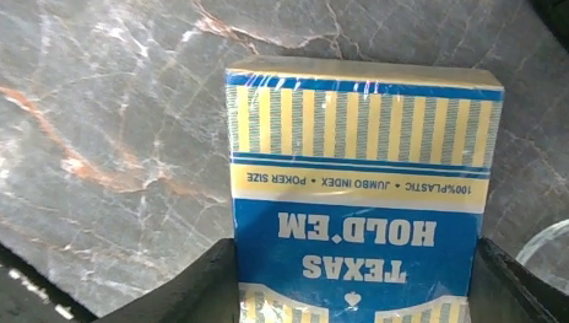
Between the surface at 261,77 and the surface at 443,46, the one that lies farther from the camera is the surface at 443,46.
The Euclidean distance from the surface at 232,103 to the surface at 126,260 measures 0.093m.
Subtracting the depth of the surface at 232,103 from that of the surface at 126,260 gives 0.067m.
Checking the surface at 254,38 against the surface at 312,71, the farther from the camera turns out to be the surface at 254,38.
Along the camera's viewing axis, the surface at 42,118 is 0.180m out.
